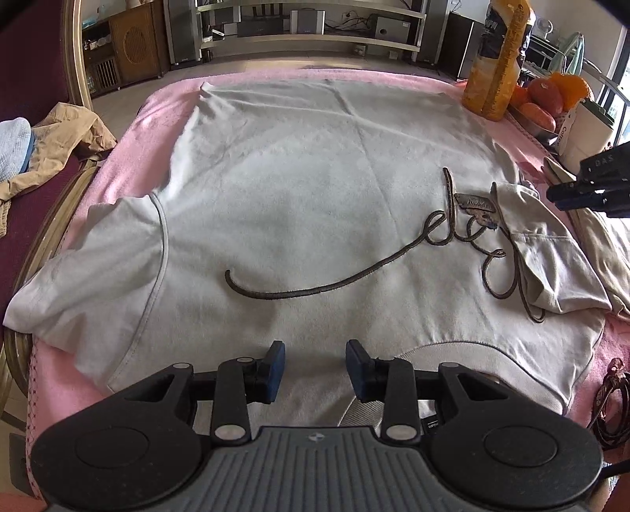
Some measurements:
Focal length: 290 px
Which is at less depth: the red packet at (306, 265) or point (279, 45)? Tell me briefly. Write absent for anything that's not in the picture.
absent
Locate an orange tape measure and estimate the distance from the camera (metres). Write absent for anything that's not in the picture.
absent
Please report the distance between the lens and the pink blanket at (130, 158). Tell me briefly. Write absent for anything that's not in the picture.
I'd estimate 0.275 m.
